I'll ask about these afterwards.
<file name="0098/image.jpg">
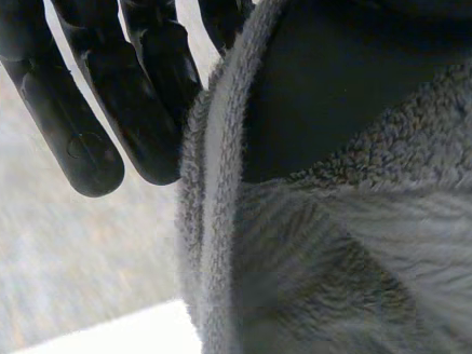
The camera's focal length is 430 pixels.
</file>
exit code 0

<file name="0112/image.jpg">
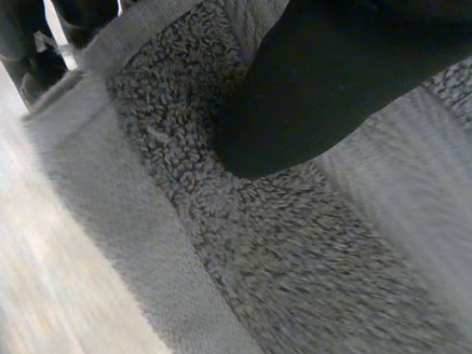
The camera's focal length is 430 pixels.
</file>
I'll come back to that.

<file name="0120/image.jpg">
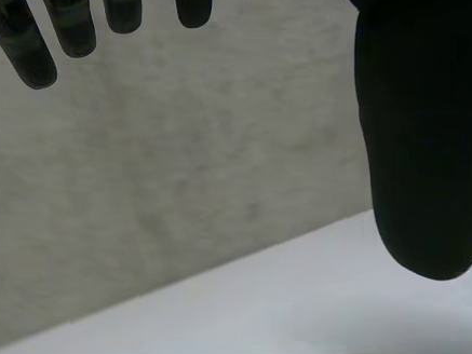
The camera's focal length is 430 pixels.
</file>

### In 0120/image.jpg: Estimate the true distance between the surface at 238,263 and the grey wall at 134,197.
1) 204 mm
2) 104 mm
1) 204 mm

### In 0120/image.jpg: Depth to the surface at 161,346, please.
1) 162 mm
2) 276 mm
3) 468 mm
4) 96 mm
3) 468 mm

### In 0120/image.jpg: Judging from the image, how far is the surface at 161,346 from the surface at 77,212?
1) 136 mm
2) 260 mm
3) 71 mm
2) 260 mm

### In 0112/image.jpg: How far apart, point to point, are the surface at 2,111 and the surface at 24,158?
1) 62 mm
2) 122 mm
2) 122 mm

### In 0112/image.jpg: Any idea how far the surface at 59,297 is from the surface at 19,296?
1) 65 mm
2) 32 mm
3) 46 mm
1) 65 mm

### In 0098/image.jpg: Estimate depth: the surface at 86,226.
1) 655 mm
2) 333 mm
1) 655 mm

